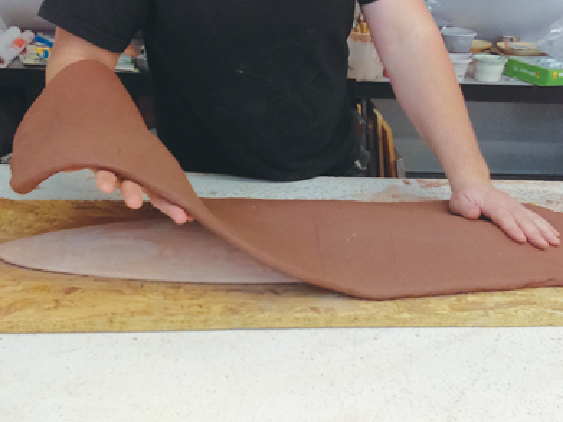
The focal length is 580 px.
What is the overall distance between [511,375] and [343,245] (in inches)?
12.7

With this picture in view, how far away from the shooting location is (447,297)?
921mm

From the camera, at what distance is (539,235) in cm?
104

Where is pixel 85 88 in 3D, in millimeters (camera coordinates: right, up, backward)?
(-319, 199, -934)

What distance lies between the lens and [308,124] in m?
1.38

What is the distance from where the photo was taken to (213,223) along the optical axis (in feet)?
2.78

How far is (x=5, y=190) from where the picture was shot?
4.12 ft

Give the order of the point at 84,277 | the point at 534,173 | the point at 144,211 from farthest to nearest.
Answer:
the point at 534,173 > the point at 144,211 > the point at 84,277

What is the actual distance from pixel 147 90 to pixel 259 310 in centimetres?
170

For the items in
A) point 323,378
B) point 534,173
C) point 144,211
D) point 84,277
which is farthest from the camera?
point 534,173

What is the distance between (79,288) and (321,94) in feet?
2.43

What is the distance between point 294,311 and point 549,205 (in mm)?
753

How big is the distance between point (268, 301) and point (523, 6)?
90.9 inches

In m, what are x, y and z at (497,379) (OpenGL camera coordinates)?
(0.28, -0.22, -0.78)

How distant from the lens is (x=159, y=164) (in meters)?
0.86

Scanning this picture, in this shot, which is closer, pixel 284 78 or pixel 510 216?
pixel 510 216

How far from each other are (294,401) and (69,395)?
28cm

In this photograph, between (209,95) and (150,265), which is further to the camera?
(209,95)

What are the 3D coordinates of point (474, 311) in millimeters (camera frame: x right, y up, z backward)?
(290, -152, -887)

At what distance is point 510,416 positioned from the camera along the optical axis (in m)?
0.72

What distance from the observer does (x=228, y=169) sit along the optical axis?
4.62ft

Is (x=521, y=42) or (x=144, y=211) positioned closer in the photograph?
(x=144, y=211)

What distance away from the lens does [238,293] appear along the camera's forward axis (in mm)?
903
